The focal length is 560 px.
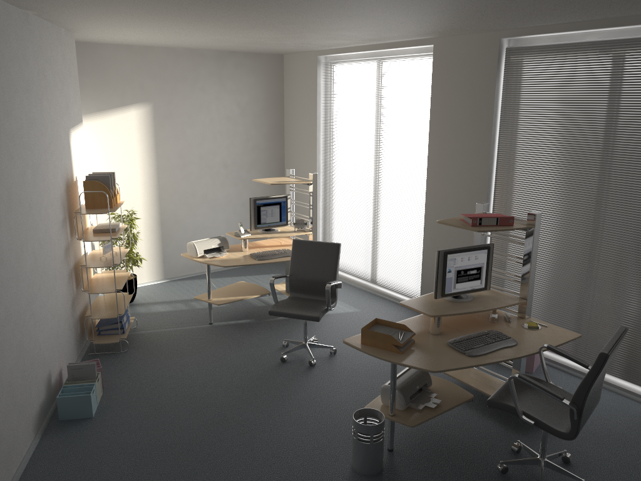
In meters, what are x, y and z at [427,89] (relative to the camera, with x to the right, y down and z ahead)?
(1.15, -1.61, 5.93)

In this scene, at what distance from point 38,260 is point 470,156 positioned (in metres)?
3.99

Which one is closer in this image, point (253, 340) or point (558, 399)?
point (558, 399)

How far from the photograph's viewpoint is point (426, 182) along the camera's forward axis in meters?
6.06

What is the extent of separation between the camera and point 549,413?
3.41 meters

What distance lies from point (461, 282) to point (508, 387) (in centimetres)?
87

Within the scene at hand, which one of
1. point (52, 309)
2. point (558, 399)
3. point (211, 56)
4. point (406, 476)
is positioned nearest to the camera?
point (558, 399)

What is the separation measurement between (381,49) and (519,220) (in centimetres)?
301

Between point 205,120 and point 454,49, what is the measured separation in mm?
3408

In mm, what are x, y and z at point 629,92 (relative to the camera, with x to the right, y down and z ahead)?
(2412, -1156, 4335)

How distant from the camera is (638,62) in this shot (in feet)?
14.0

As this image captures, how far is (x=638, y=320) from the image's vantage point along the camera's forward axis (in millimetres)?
4526

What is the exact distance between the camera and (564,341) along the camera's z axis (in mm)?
3915

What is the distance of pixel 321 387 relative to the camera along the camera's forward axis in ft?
15.5

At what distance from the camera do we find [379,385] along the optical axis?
15.6 feet

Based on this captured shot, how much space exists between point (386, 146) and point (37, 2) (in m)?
3.94

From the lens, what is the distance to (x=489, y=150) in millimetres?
5359

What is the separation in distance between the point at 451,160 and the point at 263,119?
317 cm

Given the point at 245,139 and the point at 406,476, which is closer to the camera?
the point at 406,476

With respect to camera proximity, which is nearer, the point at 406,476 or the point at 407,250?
the point at 406,476

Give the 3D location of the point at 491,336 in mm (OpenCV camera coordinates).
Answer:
(1206, 675, 3924)

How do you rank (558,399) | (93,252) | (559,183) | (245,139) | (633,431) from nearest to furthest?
(558,399)
(633,431)
(559,183)
(93,252)
(245,139)

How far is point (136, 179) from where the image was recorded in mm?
6960
